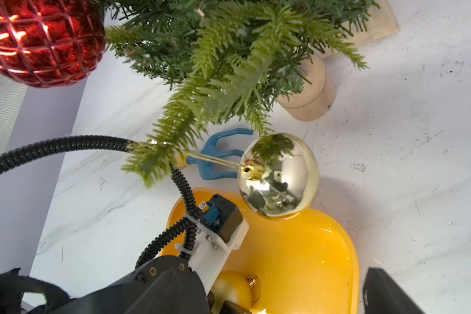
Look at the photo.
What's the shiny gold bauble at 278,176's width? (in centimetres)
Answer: 6.1 centimetres.
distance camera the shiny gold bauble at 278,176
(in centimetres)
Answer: 18.8 centimetres.
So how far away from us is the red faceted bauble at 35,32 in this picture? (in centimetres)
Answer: 13.1 centimetres.
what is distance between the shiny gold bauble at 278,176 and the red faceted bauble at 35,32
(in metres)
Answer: 0.154 metres.
